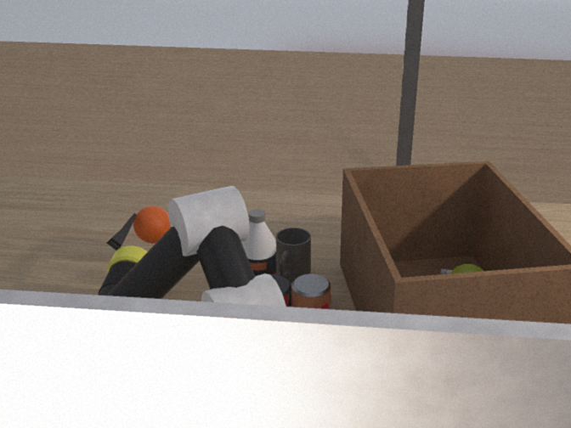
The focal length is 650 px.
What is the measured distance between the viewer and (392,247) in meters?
1.356

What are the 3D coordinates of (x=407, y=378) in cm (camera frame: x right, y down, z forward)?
(9.8, 13.2, 52.0)

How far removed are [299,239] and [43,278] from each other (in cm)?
52.2

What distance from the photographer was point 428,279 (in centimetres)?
92.5

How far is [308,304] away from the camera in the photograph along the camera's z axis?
3.529 feet

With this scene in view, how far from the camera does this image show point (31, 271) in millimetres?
1367

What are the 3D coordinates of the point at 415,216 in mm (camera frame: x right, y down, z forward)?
(267, 4, 1327)

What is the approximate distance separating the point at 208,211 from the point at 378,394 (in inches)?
18.28

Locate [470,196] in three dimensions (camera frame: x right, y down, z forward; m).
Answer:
(0.378, -0.036, 1.319)

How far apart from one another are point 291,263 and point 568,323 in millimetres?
528

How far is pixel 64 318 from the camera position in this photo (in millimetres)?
535

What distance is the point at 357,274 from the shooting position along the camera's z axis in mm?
1194

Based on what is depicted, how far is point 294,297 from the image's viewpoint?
1089 mm

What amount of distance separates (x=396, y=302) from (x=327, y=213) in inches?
25.73

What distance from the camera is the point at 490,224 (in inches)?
50.48

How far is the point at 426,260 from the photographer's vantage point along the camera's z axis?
1.376m

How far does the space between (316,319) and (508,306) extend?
552mm

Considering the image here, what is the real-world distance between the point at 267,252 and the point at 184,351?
25.23 inches
